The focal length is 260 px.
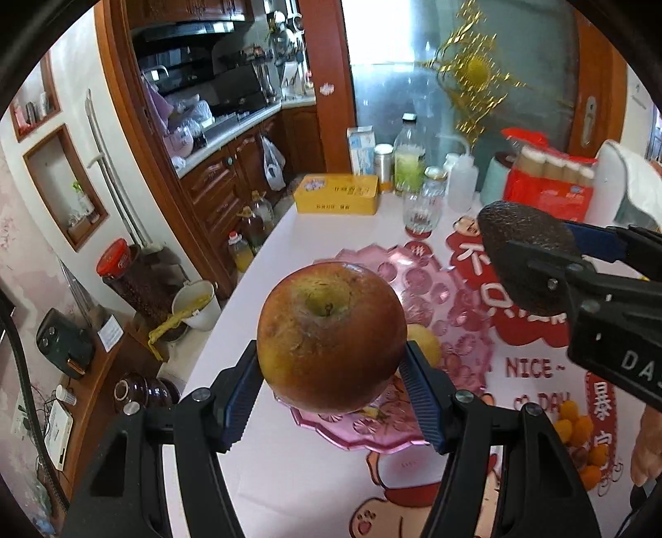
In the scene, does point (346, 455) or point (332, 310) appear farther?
point (346, 455)

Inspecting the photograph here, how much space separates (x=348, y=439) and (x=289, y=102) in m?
2.218

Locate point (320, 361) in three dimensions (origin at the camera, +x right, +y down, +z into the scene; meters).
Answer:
(-0.003, 0.027, 0.082)

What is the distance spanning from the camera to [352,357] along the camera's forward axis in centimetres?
8.3

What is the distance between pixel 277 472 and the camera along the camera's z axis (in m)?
0.240

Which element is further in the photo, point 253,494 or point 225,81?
point 225,81

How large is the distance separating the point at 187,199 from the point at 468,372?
1.187m

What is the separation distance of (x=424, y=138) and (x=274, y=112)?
1.591m

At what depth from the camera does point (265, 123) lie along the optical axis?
1.558m

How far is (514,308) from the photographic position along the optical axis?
13.39 inches

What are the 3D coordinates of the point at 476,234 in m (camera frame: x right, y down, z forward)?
(0.307, -0.098, 0.464)

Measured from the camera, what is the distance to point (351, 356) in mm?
83

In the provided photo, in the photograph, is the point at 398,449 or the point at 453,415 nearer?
the point at 453,415

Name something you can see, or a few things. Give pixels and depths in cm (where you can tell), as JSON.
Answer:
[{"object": "pink glass fruit bowl", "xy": [418, 290]}, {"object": "avocado", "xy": [523, 225], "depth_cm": 9.9}, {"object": "yellow fruit", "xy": [422, 342]}, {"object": "yellow box", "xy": [337, 195], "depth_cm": 52.1}, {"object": "red-brown apple", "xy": [331, 337], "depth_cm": 8.3}]

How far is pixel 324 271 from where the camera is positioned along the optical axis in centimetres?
10.1

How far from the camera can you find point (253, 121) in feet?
4.657

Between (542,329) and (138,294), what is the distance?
1.417 m

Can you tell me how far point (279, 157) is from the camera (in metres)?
1.713
